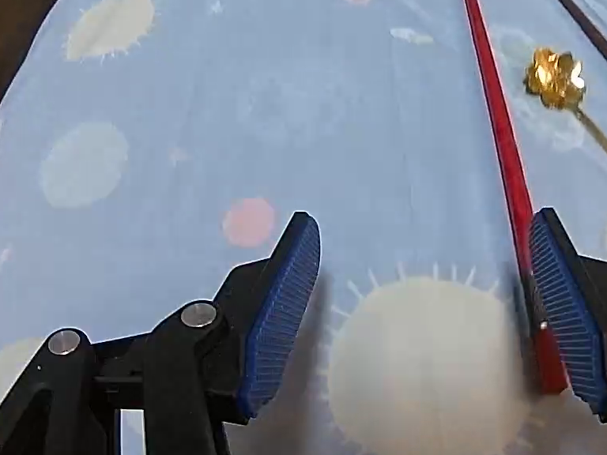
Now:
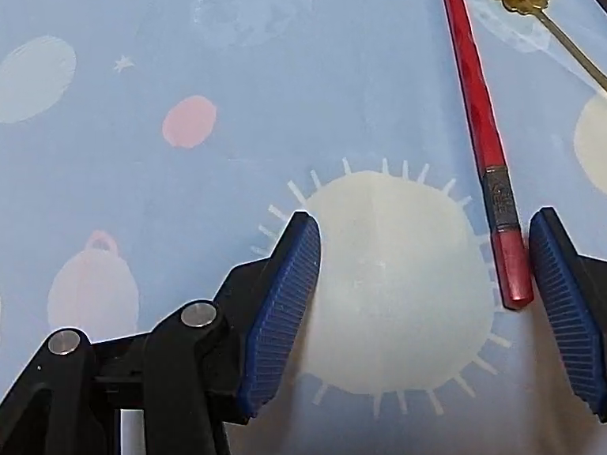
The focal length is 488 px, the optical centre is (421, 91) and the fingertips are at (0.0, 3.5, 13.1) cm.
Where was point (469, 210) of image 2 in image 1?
[511, 309]
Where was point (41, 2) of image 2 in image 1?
[86, 80]
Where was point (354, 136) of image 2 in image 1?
[405, 239]
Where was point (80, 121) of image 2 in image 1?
[137, 212]
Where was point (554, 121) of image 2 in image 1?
[588, 218]
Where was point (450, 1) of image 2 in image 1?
[491, 96]
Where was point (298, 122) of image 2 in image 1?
[353, 225]
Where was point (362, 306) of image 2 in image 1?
[416, 394]
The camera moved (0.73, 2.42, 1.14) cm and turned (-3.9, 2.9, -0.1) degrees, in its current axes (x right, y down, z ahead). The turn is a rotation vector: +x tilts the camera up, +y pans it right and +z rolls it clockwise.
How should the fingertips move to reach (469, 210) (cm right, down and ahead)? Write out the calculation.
In image 1: (511, 309)
Lens distortion: too large to triangulate
Depth by eye ~ 13.2 cm
Right of the camera = (x - centre x) * depth / focal length = (469 - 421) * 13.2 / 488 = 1.3 cm
Down from the camera = (y - centre y) * depth / focal length = (210 - 91) * 13.2 / 488 = 3.2 cm
Offset = (right, down, depth) - fingertips = (1.3, 3.2, 13.2) - (0.0, 3.5, 13.1) = (1.3, -0.3, 0.1) cm
If I closed now, would that point be between the fingertips? yes
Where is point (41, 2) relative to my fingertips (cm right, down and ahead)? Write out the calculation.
In image 1: (86, 80)
Lens distortion: too large to triangulate
Depth by eye ~ 18.2 cm
Right of the camera ~ -18.6 cm
Down from the camera ~ -4.4 cm
Offset = (right, down, depth) - fingertips = (-18.6, -4.4, 18.2) - (0.0, 3.5, 13.1) = (-18.6, -7.9, 5.1) cm
If I closed now, would that point be between the fingertips? no
